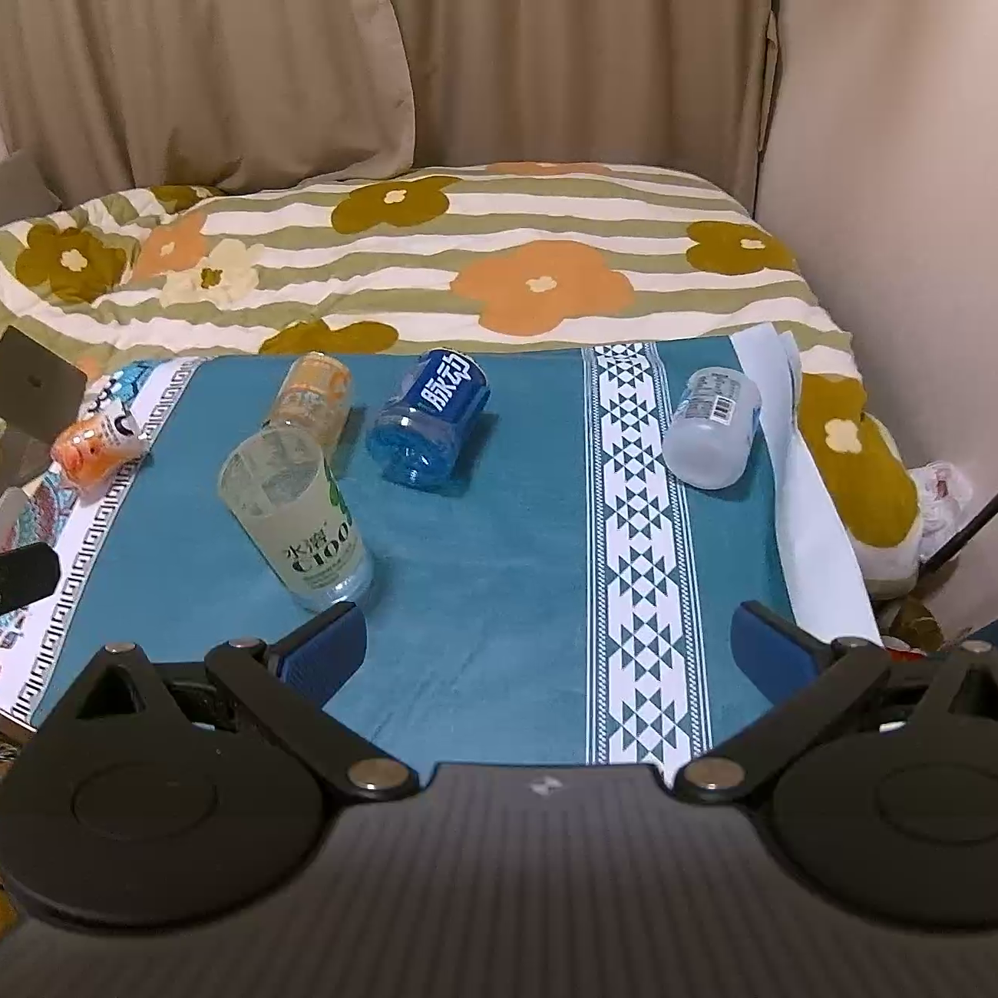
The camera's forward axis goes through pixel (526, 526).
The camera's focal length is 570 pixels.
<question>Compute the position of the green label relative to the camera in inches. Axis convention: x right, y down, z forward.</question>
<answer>(-5.0, 0.9, 10.9)</answer>
